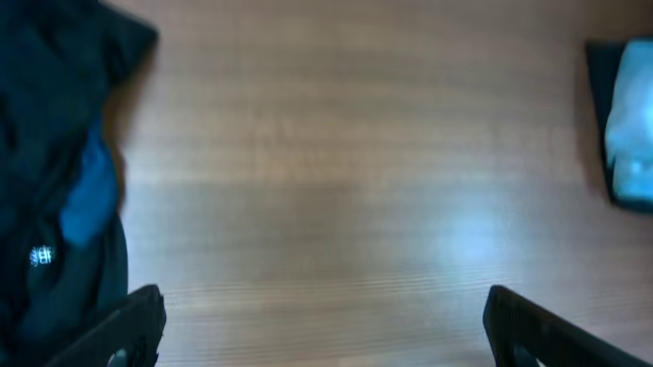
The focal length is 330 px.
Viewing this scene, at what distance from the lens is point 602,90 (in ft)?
1.883

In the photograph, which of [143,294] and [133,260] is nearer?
[143,294]

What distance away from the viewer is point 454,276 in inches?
17.94

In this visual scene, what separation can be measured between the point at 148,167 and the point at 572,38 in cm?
74.0

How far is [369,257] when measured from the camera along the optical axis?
1.422ft

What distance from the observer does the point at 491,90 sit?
534mm

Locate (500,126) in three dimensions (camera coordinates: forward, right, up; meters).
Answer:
(0.525, 0.275, 0.092)

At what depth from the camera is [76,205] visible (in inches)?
13.31

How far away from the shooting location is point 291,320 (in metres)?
0.396

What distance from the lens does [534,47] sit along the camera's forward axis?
0.575m

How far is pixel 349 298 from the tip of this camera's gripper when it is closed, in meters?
0.341

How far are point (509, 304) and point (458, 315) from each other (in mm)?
414

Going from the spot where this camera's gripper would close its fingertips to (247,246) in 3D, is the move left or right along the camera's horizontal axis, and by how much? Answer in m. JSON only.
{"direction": "left", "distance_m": 0.096}

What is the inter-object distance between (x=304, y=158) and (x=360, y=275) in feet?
0.554

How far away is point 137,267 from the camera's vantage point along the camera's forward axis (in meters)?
0.368

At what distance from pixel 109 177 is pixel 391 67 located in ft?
1.308

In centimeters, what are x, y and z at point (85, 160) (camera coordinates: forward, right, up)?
(34.6, -25.6, 2.5)

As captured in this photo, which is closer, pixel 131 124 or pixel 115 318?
pixel 115 318

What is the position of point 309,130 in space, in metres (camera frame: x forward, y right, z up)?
(0.448, -0.024, 0.072)

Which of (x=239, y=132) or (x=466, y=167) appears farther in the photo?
(x=466, y=167)

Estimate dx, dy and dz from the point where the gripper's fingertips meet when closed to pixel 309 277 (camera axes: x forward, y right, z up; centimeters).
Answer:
(31.5, -2.1, -8.2)

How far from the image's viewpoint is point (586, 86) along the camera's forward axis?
23.12 inches

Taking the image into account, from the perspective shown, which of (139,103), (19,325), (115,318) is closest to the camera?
(115,318)

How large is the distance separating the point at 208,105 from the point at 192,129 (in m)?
0.039

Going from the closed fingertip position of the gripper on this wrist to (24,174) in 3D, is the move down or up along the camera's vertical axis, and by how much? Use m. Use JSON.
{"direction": "up", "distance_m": 0.043}

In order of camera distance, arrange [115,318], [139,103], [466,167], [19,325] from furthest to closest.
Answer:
1. [466,167]
2. [139,103]
3. [19,325]
4. [115,318]

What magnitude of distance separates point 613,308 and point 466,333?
26.4 centimetres
